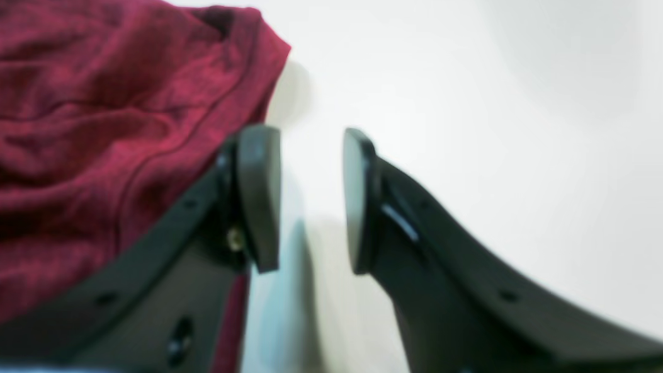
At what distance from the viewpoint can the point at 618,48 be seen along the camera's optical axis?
0.707ft

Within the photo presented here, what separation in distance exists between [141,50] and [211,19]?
1.36 inches

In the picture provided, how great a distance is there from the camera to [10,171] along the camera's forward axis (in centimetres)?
11.8

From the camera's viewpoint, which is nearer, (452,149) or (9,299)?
(9,299)

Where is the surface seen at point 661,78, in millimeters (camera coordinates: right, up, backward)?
(192, 63, -209)

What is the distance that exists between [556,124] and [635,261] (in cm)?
7.2

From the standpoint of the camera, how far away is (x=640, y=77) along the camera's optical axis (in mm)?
207

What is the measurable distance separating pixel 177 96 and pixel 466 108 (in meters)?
0.139

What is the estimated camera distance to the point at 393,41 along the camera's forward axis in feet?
0.632

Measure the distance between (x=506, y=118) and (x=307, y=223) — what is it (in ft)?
0.384

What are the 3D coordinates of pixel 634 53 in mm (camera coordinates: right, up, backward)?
(183, 80, -216)

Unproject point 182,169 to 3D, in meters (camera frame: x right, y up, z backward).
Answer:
(-0.055, 0.006, -0.124)

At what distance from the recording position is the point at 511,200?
16.0 cm

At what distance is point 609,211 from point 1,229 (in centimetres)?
24.8

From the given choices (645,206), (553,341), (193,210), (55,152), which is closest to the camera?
(553,341)

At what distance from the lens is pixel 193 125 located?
0.442 feet

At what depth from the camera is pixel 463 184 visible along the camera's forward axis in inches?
6.29

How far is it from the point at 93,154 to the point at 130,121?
0.74 inches

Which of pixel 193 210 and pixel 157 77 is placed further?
pixel 157 77

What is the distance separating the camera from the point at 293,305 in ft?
0.420

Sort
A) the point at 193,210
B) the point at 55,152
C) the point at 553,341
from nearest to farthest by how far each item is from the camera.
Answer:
the point at 553,341 → the point at 193,210 → the point at 55,152

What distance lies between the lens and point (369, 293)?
0.438 ft
